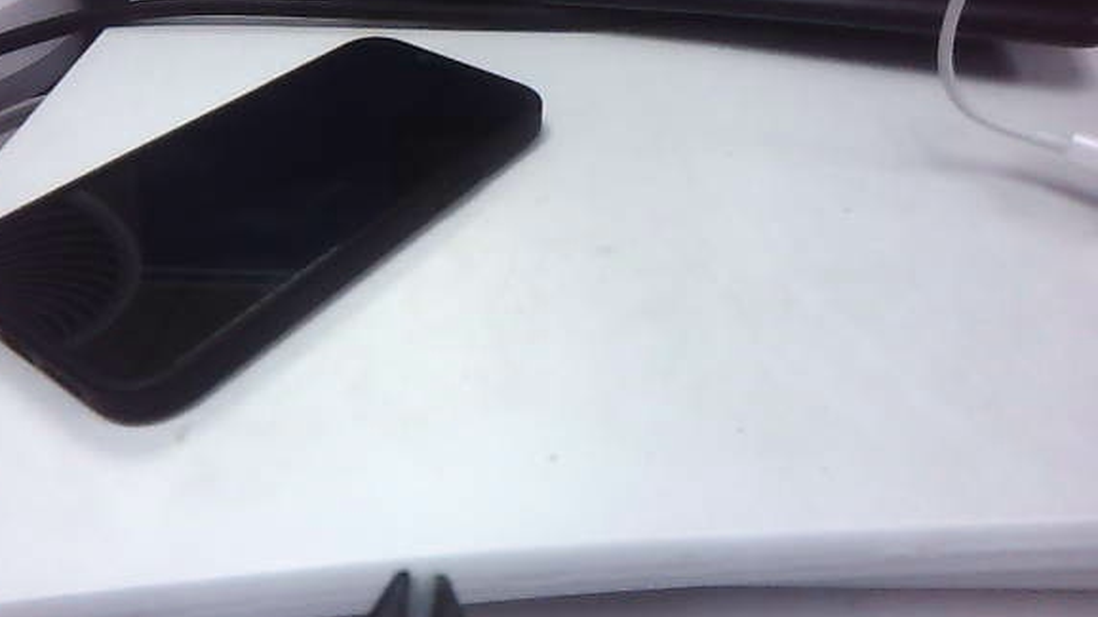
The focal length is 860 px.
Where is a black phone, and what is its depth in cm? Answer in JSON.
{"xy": [149, 275], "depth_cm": 21.3}
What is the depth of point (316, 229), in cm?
22.8
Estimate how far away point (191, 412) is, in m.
0.194
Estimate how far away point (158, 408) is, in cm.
18.9
